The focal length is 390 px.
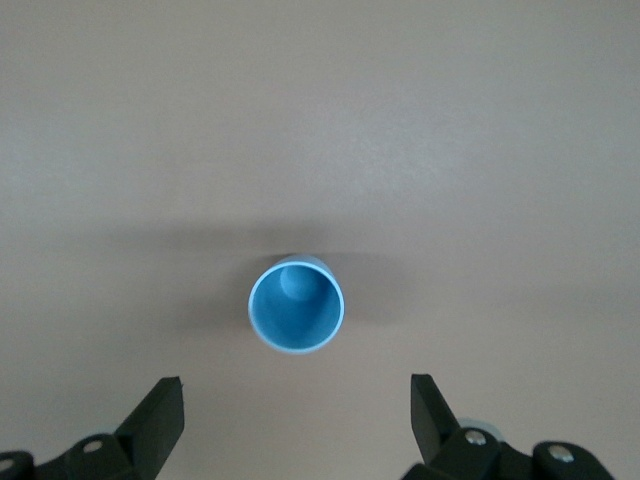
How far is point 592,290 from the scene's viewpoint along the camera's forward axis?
1.361 feet

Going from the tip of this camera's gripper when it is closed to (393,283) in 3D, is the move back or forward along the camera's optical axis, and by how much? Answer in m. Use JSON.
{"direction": "forward", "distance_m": 0.254}

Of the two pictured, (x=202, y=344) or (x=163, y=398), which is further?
(x=202, y=344)

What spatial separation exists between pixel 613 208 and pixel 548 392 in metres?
0.213

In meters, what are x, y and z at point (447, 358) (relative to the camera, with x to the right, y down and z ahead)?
(0.139, 0.130, 0.429)

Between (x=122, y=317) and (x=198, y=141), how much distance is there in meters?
0.213

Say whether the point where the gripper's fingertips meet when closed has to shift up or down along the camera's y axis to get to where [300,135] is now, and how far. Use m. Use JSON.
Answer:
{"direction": "up", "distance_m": 0.169}

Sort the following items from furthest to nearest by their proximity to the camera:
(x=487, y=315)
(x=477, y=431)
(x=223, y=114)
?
(x=487, y=315)
(x=223, y=114)
(x=477, y=431)

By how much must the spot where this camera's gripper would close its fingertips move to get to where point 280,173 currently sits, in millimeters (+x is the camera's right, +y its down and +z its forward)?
(-33, -131, 239)

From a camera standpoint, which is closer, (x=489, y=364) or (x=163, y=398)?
(x=163, y=398)

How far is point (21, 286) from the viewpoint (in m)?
0.426

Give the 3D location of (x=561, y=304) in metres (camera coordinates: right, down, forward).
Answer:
(0.260, 0.069, 0.418)

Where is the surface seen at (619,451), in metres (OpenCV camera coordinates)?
(0.341, 0.241, 0.441)

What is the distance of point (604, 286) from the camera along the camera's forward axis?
1.358ft

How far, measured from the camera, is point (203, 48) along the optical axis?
0.386 meters

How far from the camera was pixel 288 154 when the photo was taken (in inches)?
15.76

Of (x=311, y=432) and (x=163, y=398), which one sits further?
(x=311, y=432)

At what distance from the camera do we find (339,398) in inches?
17.24

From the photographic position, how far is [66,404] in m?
0.445

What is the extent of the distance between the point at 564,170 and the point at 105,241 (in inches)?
19.36

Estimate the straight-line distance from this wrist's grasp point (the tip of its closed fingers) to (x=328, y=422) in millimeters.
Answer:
316

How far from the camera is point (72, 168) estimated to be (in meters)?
0.406

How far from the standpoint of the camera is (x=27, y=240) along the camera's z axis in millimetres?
418

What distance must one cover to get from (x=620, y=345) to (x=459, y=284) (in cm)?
19.4

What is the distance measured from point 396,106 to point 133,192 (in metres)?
0.289

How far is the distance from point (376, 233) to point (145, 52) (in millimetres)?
299

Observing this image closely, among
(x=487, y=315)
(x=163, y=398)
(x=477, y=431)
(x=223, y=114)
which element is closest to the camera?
(x=477, y=431)
